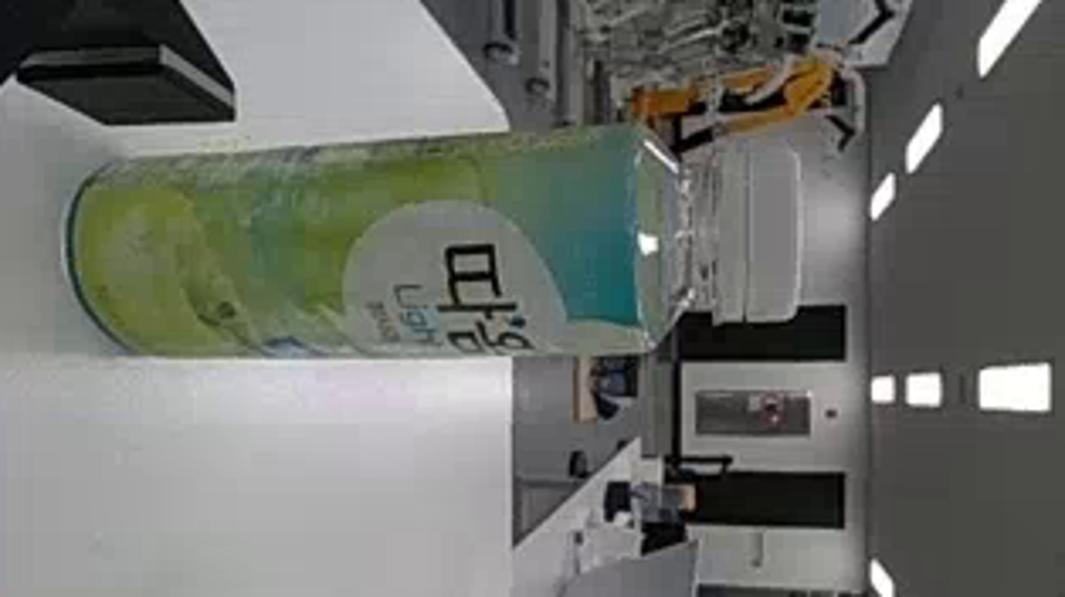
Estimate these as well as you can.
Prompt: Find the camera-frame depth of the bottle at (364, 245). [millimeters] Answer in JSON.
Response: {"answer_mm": 178}

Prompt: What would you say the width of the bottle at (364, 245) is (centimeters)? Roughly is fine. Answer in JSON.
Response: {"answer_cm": 5}

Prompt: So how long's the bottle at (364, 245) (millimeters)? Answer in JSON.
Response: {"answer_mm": 166}

